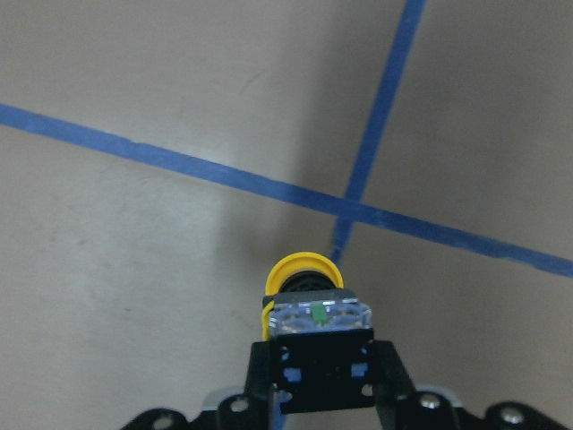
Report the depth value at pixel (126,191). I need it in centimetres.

The camera is separated from pixel (126,191) by 21.7 centimeters.

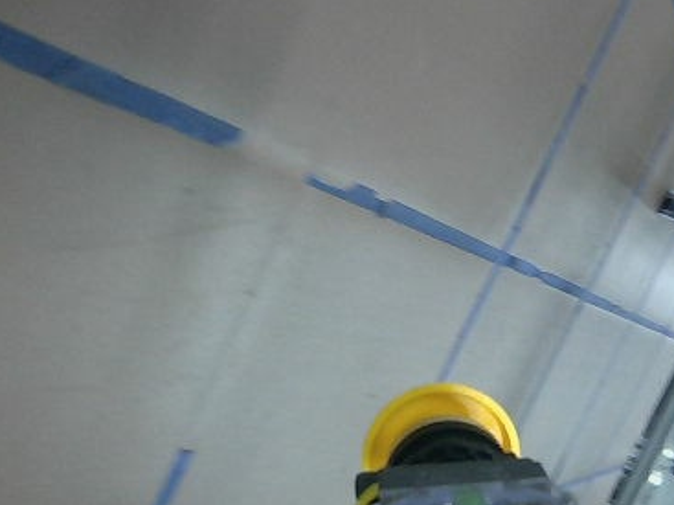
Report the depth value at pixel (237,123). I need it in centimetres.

The camera is separated from pixel (237,123) by 33.7 centimeters.

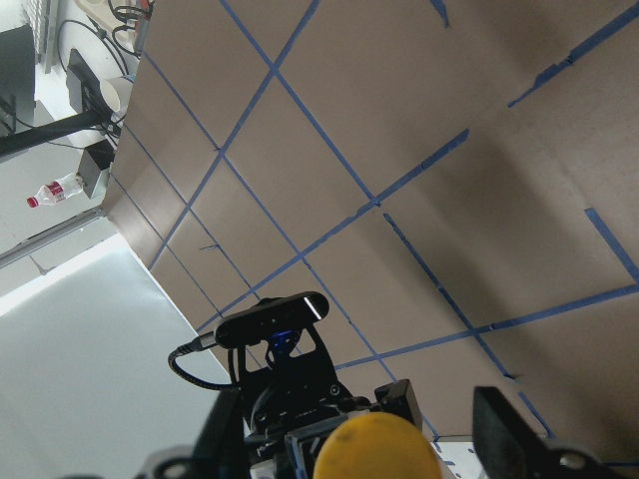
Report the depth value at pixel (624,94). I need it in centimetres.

The camera is separated from pixel (624,94) by 41.0 centimeters.

